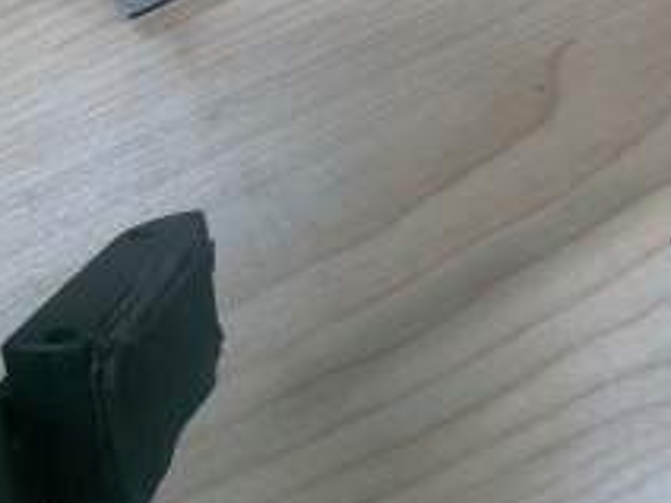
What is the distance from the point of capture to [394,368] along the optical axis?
0.13 m

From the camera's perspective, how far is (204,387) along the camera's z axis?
10.1 centimetres

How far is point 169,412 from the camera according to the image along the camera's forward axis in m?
0.09

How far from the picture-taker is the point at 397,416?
12.8 cm

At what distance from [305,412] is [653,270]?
0.241ft

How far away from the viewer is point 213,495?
12.8 cm

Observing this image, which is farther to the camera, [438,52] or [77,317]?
[438,52]

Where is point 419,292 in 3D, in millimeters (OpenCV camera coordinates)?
(17, 8, 133)

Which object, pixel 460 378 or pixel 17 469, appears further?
pixel 460 378

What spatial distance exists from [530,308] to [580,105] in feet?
0.14

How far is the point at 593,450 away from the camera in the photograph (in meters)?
0.12

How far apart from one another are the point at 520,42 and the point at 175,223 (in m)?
0.08

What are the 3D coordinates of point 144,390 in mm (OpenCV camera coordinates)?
(-22, 16, 81)

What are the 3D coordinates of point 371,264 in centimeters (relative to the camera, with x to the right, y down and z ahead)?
(0.7, 0.3, 13.4)

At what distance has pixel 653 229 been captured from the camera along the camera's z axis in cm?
13.2

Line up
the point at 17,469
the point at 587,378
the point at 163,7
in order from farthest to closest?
the point at 163,7 → the point at 587,378 → the point at 17,469

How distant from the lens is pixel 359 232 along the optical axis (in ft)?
0.45

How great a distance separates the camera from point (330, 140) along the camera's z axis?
14.0cm

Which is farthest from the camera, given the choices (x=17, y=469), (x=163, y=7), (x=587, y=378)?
(x=163, y=7)

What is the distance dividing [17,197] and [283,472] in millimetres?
75

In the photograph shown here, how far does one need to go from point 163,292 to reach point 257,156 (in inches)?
2.29

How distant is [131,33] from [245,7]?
0.078ft

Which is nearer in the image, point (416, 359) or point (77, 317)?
point (77, 317)
